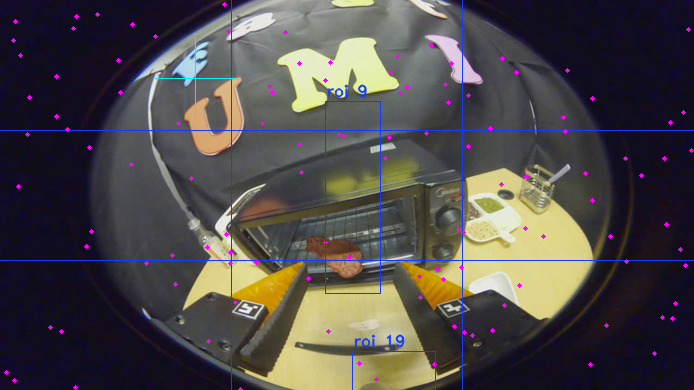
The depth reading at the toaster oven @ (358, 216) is 38.9 centimeters.
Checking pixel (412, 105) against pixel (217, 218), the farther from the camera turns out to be pixel (217, 218).
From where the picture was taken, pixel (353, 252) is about 26.5 centimeters away.
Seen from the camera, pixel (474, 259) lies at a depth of 24.2 centimeters.
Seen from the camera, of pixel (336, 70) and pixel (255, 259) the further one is pixel (336, 70).
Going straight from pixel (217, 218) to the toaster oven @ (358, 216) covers 66.8 centimeters.
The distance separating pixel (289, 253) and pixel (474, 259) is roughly 35.5 centimeters.
